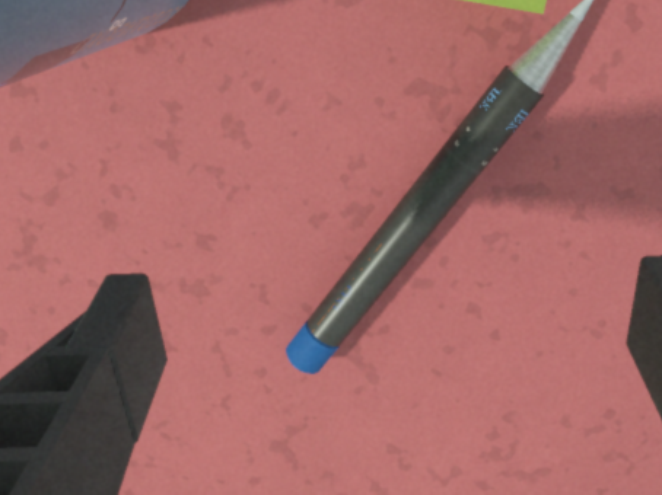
Q1. State whether the marker appears left or right of the gripper.
A1. right

Q2. the move, not forward, that aims the claw at the spot at 145,131 in centimeters? Round it. Write numbers in words.
A2. left: six centimetres, up: one centimetre

Q3. Would the gripper still be short of the marker after advancing 11 centimetres in the direction it points? Yes or no?
A3. no

